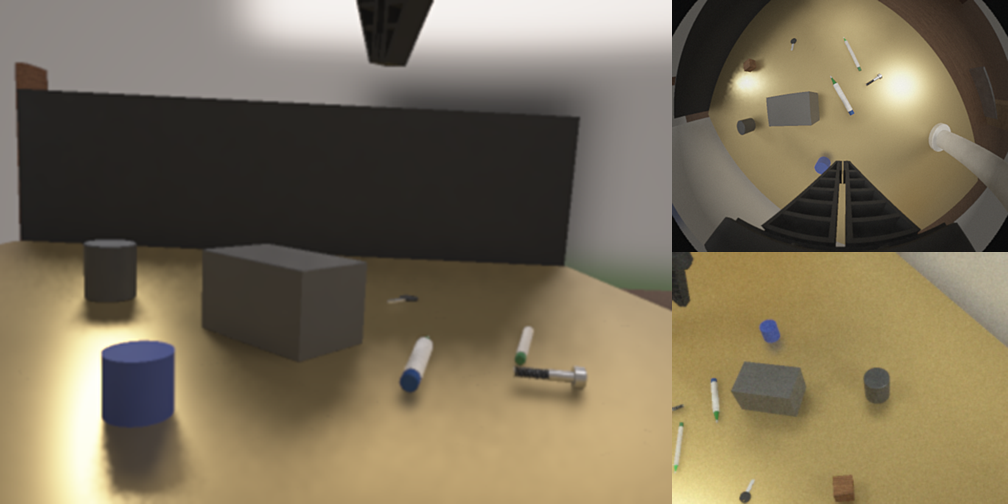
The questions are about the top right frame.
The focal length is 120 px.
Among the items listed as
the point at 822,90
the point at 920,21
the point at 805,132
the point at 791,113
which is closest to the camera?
the point at 791,113

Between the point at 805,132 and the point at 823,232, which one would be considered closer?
the point at 823,232

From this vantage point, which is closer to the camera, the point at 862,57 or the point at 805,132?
the point at 862,57

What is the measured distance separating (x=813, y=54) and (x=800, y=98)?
0.143m

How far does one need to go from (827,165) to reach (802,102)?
17.7cm

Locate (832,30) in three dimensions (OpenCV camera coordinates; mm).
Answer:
(-21, -270, 255)

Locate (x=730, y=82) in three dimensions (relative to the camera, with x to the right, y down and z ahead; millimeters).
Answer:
(-459, -183, 320)

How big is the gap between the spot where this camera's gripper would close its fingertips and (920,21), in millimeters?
1678

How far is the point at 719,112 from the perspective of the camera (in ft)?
1.183

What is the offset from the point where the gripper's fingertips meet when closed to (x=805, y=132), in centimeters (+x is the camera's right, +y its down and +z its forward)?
(-10.1, -2.2, 21.3)

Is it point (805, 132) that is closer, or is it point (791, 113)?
point (791, 113)

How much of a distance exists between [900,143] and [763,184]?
1.857ft

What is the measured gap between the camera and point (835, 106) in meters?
0.303

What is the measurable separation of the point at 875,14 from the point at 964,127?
497 mm

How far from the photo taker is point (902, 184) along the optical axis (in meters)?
0.335

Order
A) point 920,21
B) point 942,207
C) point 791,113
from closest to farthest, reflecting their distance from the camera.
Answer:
1. point 791,113
2. point 942,207
3. point 920,21

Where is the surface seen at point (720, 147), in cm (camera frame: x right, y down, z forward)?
(-65.2, 11.6, 39.7)

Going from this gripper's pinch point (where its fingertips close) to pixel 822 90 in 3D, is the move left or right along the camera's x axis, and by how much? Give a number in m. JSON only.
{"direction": "left", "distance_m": 0.048}

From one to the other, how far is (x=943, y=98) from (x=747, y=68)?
631 mm

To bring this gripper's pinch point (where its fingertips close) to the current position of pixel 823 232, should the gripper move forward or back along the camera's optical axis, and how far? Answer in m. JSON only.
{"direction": "back", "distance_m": 0.067}

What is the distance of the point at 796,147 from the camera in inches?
13.42

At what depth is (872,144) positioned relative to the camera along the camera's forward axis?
31.4 cm

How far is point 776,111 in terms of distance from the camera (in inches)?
9.87

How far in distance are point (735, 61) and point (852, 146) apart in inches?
22.19

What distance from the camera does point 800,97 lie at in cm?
23.7

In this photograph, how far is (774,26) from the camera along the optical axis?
26.0cm

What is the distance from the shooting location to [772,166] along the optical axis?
37.2cm
